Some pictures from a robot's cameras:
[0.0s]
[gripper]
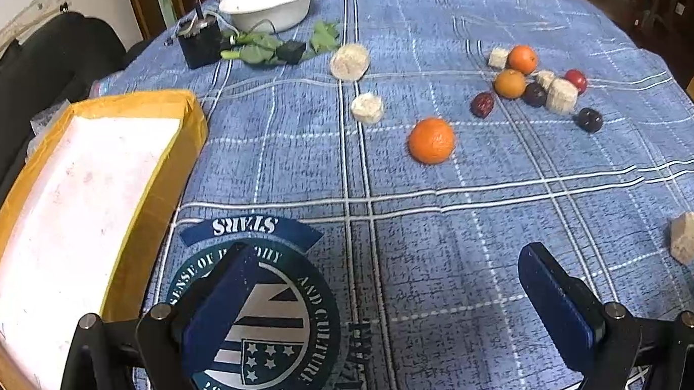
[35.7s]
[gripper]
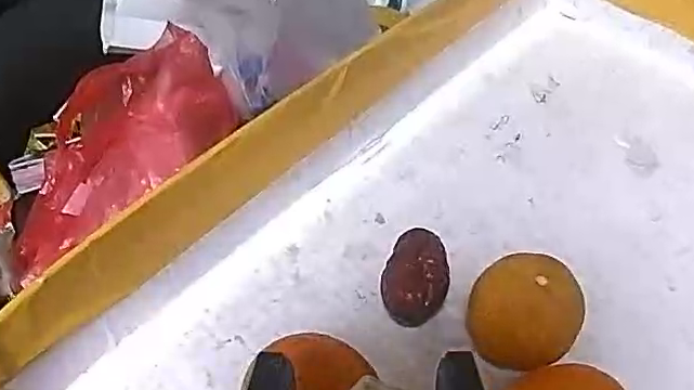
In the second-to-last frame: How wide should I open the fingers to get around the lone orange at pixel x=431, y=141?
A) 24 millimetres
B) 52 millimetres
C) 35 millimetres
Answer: C)
